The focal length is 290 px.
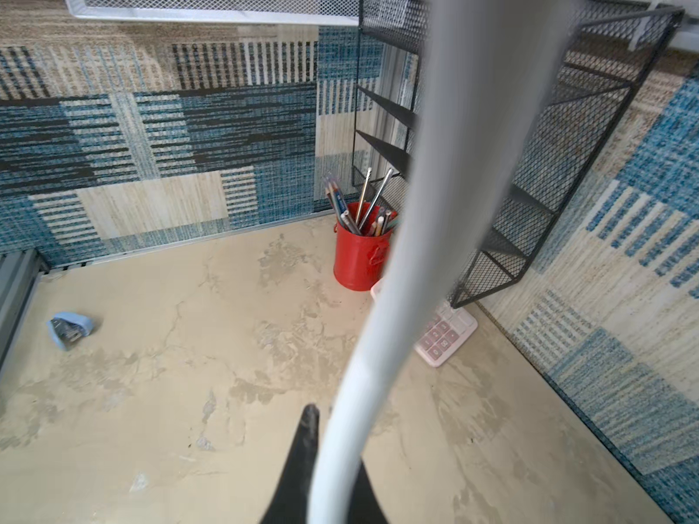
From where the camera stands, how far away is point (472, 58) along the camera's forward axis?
0.122ft

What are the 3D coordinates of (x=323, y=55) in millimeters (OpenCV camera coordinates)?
(-51, -359, 545)

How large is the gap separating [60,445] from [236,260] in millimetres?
334

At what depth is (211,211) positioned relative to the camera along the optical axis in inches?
24.86

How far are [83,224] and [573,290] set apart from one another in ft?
2.725

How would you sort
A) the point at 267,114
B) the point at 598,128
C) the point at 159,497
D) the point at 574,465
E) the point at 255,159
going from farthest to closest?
1. the point at 255,159
2. the point at 267,114
3. the point at 574,465
4. the point at 598,128
5. the point at 159,497

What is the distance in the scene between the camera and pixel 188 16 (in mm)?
369

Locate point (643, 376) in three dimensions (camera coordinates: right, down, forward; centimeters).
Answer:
(33.4, 12.2, 37.2)

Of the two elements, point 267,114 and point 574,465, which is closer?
point 574,465

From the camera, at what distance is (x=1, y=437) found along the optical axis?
31.2 centimetres

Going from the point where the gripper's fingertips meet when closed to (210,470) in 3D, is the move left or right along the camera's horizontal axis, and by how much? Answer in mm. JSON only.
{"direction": "left", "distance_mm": 150}

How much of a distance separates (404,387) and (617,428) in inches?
10.34

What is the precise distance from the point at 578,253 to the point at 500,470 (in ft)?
0.877

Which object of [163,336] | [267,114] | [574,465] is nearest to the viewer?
[574,465]

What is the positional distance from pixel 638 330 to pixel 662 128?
202mm

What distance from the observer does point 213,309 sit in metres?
0.469

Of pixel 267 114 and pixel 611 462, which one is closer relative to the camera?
pixel 611 462

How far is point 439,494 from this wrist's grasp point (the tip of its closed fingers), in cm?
32.7

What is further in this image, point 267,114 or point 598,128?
point 267,114

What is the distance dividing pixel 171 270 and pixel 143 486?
0.319 metres

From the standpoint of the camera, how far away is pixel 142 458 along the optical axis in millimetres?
319

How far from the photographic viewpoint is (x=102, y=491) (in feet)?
0.968

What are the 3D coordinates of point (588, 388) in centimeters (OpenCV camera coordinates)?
(31.6, 15.8, 42.7)

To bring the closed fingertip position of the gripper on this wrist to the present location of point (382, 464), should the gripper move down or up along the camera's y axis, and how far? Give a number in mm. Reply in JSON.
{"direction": "down", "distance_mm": 170}

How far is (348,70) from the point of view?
58.2 cm

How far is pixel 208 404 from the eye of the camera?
1.212ft

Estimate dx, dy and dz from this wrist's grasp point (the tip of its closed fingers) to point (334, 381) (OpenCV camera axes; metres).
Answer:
(-0.015, 0.105, 0.317)
